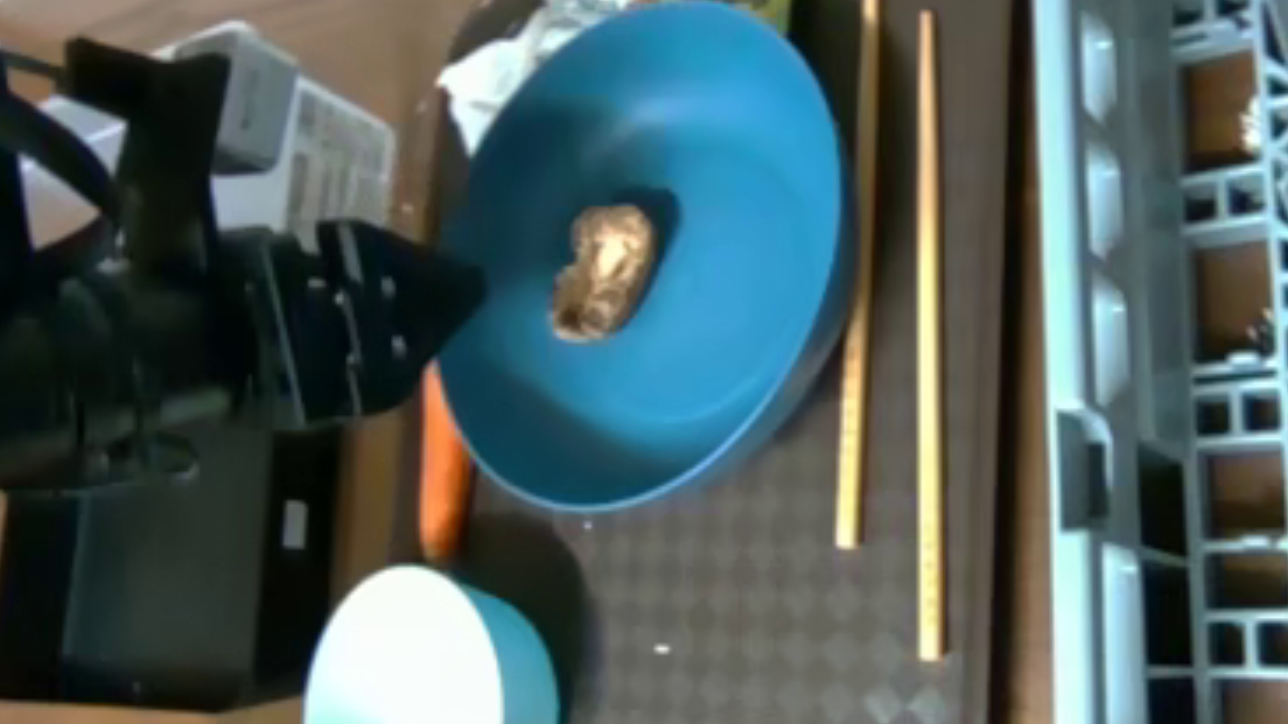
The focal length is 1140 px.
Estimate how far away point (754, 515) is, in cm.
43.3
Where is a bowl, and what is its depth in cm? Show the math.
Position in the image: (663, 117)
Endpoints: (636, 502), (661, 6)
Apparent size = √((661 − 636)² + (502 − 6)²) = 497 px
Real size ≈ 19.4 cm
Depth = focal length × real size ÷ apparent size = 1140 × 19.4 ÷ 497 = 44.5 cm
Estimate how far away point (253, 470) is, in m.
0.62
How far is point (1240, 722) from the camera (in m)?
0.33
